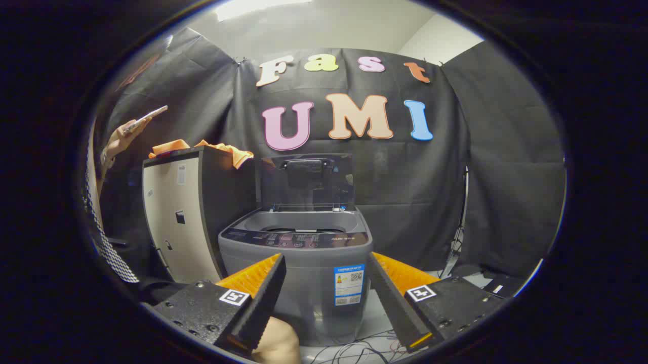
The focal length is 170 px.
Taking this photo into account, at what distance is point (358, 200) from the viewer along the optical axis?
767 mm

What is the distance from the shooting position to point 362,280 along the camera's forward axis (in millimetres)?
288

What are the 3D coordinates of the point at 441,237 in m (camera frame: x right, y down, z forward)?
(0.677, 0.339, 0.790)

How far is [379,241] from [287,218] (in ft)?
1.678

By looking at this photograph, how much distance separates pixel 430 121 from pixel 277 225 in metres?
0.967

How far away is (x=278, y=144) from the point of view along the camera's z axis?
0.775 meters

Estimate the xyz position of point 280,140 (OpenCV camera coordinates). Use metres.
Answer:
(-0.238, -0.274, 0.773)

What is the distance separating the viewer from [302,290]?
27.7cm

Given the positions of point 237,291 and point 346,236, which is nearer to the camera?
point 237,291

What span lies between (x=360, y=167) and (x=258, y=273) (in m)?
0.711

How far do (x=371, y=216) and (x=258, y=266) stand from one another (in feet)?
2.344

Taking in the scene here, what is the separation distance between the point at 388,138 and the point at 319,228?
1.914 ft

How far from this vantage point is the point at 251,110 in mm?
772

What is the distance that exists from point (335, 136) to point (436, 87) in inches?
33.08

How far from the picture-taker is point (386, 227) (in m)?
0.775

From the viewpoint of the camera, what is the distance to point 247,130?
30.51 inches

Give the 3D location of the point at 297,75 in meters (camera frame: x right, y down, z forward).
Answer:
(-0.183, -0.770, 0.746)

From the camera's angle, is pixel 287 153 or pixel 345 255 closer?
pixel 345 255

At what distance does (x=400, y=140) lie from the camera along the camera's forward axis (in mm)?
746

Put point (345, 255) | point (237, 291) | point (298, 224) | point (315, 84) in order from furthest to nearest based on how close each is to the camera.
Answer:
1. point (315, 84)
2. point (298, 224)
3. point (345, 255)
4. point (237, 291)

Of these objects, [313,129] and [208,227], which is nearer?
[208,227]

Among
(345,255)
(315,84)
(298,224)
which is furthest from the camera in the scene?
(315,84)

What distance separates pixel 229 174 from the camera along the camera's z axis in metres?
0.395
